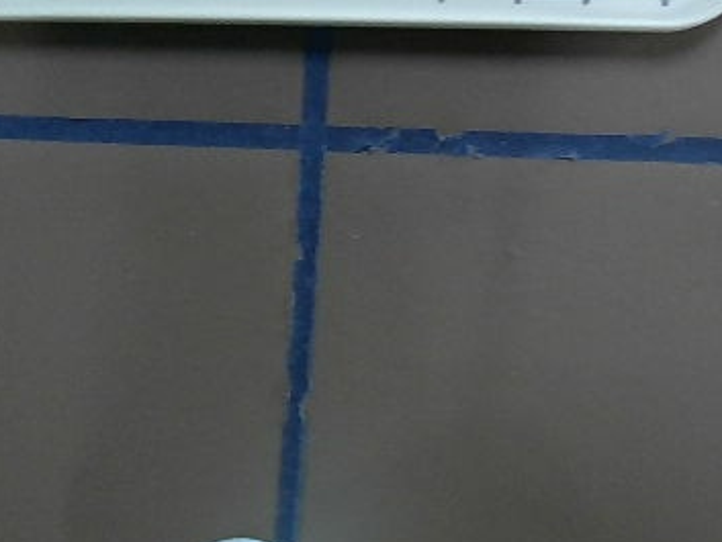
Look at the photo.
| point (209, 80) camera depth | 37 centimeters |
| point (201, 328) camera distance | 37 centimeters |
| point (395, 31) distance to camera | 36 centimeters |
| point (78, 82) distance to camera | 38 centimeters |
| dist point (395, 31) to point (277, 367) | 14 centimeters |
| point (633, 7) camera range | 34 centimeters |
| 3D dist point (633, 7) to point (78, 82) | 22 centimeters |
